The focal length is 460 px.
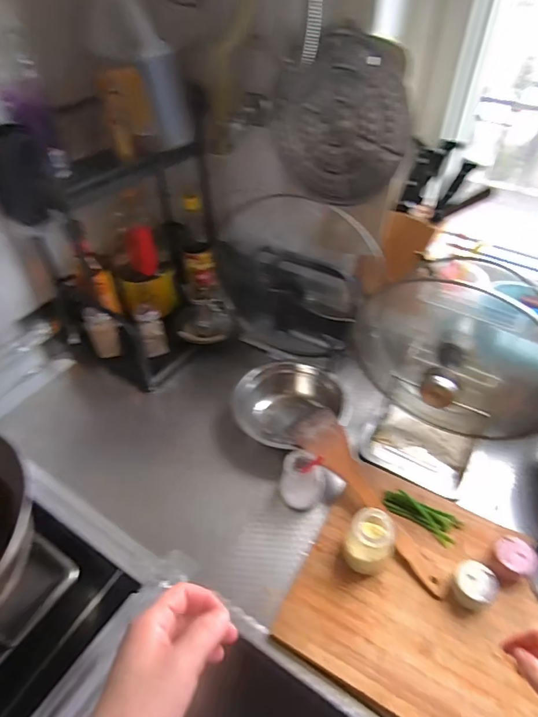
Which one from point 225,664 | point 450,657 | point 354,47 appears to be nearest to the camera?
point 450,657

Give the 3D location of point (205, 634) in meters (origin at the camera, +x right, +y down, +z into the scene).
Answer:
(-0.044, 0.191, 0.317)

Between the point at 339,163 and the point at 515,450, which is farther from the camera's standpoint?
the point at 515,450

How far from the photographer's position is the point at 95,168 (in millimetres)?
778

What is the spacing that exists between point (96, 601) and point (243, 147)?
0.772m

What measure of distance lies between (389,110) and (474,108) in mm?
926

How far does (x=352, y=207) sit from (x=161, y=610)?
27.45 inches

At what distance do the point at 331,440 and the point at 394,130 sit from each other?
0.489 m

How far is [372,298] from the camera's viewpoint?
78.2 cm

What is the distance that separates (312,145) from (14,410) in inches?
28.92

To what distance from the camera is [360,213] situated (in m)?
0.804

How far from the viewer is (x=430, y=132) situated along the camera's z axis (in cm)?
81.4

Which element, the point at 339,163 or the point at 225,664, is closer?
the point at 339,163

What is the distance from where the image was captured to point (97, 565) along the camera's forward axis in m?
0.656

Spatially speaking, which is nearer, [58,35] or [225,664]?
[58,35]

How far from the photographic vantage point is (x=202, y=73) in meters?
0.785

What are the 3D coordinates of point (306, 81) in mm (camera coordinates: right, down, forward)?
(59, -440, 727)

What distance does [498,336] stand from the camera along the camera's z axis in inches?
29.57

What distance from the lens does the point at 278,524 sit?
710 mm

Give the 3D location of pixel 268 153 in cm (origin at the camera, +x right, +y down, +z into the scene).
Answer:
(-0.2, -36.8, 82.2)

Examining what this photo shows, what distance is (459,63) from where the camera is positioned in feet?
2.427

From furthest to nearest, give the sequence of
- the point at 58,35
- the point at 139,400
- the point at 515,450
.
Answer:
the point at 139,400
the point at 515,450
the point at 58,35

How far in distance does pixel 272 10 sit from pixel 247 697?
147.6 cm
